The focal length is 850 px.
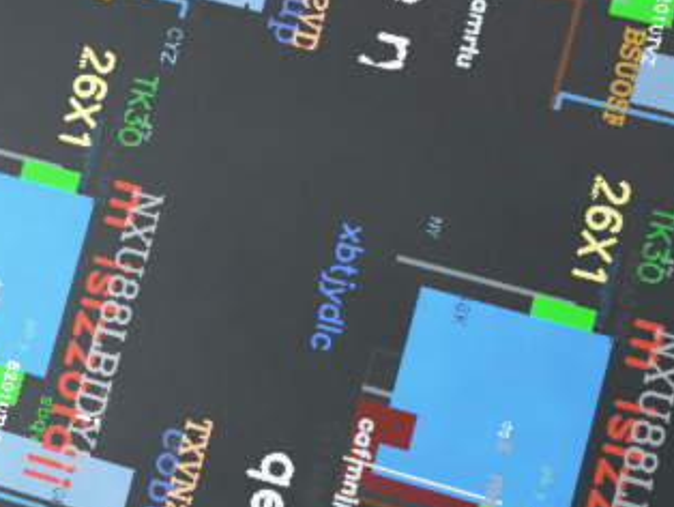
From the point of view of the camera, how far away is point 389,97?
0.538 feet

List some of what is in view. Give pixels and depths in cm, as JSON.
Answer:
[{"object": "box", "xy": [389, 331], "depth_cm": 16.1}]

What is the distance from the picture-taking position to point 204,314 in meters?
0.16

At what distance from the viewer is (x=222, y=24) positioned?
0.544ft

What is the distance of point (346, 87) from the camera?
0.16 metres

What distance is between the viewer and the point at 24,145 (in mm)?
165

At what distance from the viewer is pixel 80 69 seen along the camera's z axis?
166 mm

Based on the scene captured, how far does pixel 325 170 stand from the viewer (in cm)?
16.3

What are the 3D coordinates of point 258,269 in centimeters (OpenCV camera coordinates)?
(-1.5, 0.3, 16.3)

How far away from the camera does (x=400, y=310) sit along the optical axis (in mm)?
161
